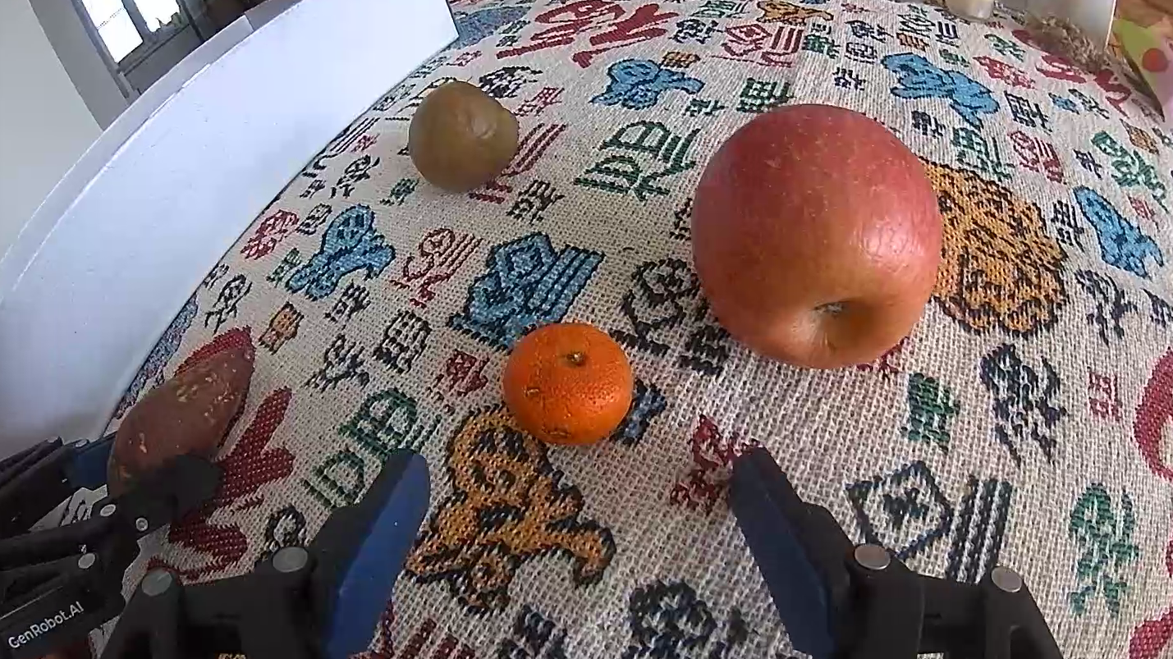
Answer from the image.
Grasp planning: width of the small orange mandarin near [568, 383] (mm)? Best guess: 33 mm.
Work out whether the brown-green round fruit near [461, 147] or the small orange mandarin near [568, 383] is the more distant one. Looks like the brown-green round fruit.
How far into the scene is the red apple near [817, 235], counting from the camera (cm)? The depth is 9.3 cm.
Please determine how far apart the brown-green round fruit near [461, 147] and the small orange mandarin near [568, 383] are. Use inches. Just about 4.7 in.
